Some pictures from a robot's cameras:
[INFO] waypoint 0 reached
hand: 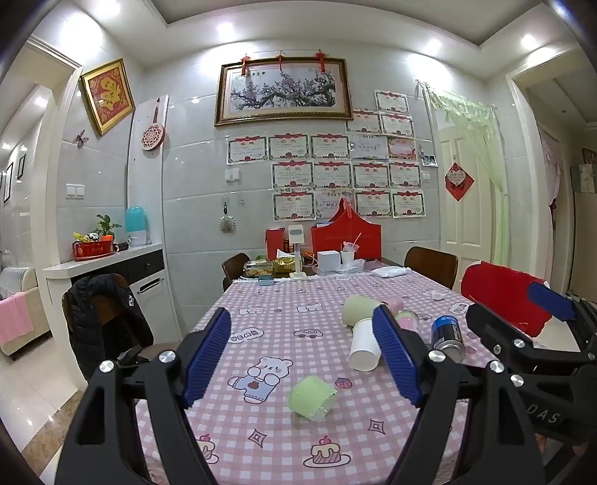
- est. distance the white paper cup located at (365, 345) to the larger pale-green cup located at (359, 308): 0.15 meters
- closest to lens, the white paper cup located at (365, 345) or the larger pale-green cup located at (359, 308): The white paper cup
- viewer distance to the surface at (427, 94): 1.37 meters
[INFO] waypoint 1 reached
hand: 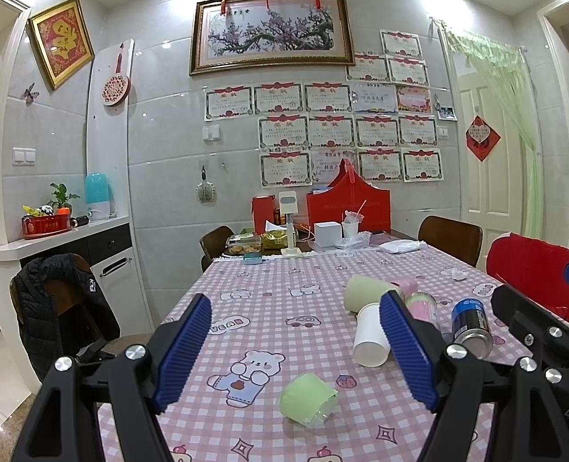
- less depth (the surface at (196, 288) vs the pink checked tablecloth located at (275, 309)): The pink checked tablecloth located at (275, 309)
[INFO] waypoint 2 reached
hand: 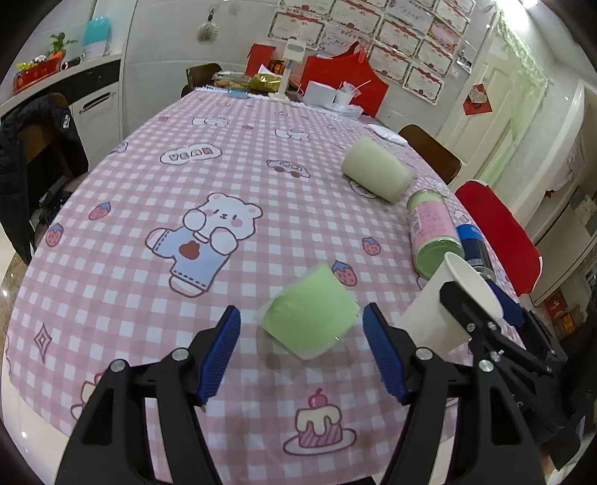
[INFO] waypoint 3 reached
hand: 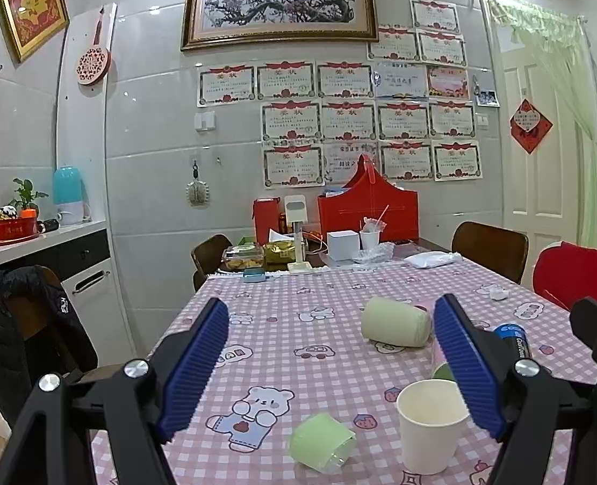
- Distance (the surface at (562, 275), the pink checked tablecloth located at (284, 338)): 0.76 meters
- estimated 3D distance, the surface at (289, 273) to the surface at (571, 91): 2.08 meters
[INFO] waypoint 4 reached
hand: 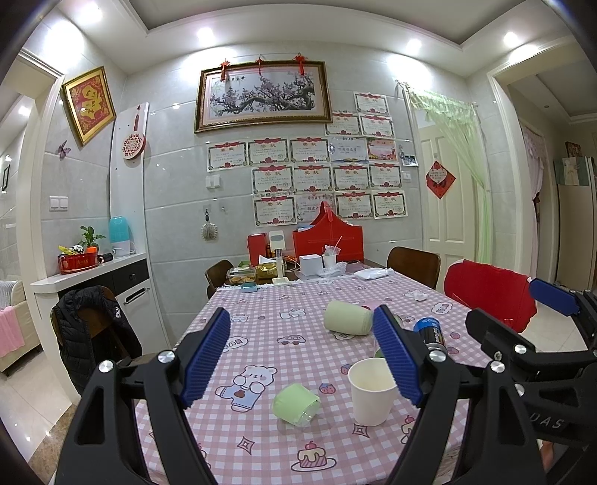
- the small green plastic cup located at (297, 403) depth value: 0.26 meters
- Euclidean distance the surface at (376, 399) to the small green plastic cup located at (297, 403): 0.10 meters
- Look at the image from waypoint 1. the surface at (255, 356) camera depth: 0.41 meters
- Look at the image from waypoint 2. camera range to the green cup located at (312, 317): 0.13 meters
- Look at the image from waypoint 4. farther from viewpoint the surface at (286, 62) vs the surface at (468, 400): The surface at (286, 62)
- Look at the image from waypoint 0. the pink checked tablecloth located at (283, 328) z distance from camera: 0.55 meters
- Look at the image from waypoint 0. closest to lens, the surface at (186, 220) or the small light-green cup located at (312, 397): The small light-green cup located at (312, 397)
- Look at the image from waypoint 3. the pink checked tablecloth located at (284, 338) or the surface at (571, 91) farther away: The surface at (571, 91)
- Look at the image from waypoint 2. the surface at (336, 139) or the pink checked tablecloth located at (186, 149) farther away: The surface at (336, 139)
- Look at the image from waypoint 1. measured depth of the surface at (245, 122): 1.43 meters
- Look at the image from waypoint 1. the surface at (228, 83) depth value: 1.38 meters
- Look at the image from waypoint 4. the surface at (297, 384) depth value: 0.29 meters
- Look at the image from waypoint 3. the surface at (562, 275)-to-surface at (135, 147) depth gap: 0.75 meters
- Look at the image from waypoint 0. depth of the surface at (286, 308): 0.68 meters
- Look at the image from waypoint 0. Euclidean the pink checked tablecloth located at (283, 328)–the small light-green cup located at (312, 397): 0.31 meters
